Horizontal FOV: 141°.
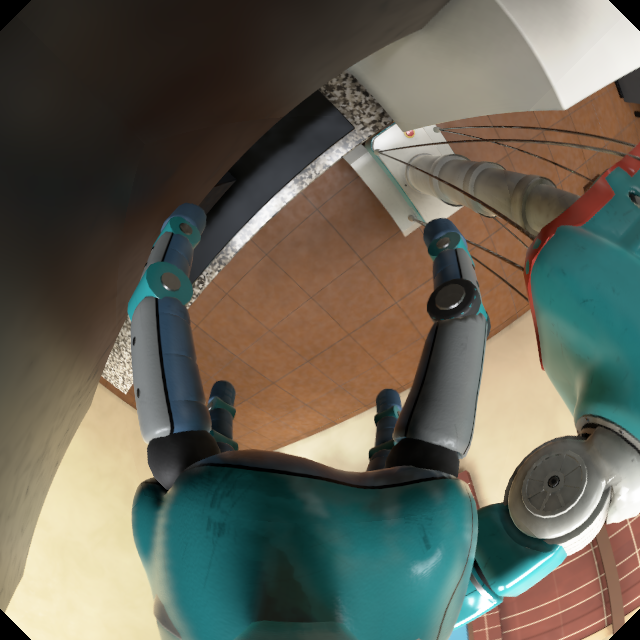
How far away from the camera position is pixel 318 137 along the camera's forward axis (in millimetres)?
254

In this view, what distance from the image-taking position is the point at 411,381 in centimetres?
193.1

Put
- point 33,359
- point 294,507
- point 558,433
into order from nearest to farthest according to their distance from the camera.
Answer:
point 294,507
point 33,359
point 558,433

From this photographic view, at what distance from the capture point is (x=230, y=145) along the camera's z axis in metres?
0.095

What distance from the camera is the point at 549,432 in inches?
38.12

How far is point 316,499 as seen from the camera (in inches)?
1.08

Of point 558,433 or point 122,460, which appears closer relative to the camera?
point 558,433

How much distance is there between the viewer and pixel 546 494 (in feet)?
0.345

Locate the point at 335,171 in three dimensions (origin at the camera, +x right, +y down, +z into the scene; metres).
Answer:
(0.074, -0.705, 1.095)

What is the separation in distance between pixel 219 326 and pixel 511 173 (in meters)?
1.665

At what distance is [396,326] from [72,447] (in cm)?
306.4

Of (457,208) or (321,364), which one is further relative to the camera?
(321,364)

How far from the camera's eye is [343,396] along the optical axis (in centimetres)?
201.7

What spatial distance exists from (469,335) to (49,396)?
0.180 meters

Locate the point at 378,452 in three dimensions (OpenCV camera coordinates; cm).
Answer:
(2.7, 6.1, 10.7)

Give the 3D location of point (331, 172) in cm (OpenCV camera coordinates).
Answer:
(5.5, -70.1, 109.8)

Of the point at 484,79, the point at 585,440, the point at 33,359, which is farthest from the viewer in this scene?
the point at 585,440

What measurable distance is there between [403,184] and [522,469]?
40.82 inches

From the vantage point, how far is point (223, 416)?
0.123 metres

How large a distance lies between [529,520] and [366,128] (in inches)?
16.80

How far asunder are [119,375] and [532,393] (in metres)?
1.995

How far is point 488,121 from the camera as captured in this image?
867mm
